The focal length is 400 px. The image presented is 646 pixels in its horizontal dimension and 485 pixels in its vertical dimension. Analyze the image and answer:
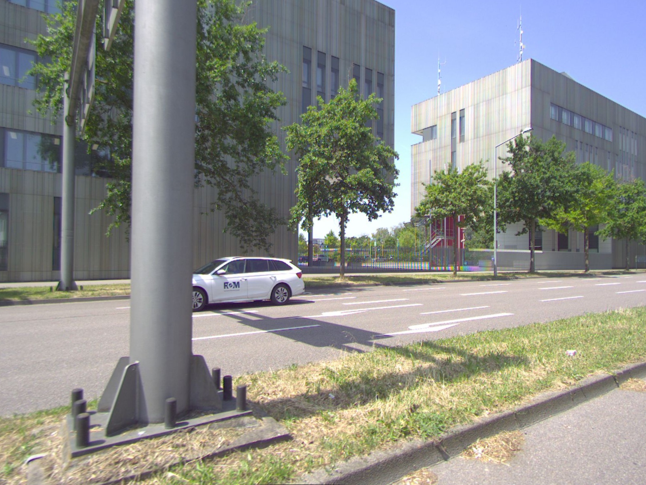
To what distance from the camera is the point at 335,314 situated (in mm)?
9441

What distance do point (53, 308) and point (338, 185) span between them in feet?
49.4

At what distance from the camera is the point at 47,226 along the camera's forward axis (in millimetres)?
19637

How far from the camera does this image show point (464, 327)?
768cm

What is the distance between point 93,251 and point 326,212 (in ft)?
45.0

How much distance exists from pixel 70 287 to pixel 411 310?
12.5 metres

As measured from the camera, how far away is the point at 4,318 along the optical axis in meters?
8.76

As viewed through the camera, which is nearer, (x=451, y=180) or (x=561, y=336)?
(x=561, y=336)

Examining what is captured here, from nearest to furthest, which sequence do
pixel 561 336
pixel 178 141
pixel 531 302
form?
pixel 178 141 < pixel 561 336 < pixel 531 302

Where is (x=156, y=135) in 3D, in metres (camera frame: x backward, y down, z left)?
(-2.50, -0.66, 1.07)

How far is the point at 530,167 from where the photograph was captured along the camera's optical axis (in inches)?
1338

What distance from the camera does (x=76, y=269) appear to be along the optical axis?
20.3m

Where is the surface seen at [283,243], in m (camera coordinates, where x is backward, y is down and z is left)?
(-27.81, 0.10, 2.79)

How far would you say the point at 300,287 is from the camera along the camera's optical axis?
12507 millimetres

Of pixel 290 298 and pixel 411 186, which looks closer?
pixel 290 298

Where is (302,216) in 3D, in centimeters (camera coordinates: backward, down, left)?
(-2233, -139, 115)

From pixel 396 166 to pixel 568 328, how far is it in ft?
60.5

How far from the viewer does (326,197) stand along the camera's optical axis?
2354 cm

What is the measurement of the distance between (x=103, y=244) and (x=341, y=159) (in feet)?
44.8

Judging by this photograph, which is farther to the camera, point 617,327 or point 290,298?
point 290,298

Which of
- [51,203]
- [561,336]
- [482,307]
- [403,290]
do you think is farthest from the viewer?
[51,203]

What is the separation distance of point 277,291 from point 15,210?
15655 mm

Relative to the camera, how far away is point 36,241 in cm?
1936
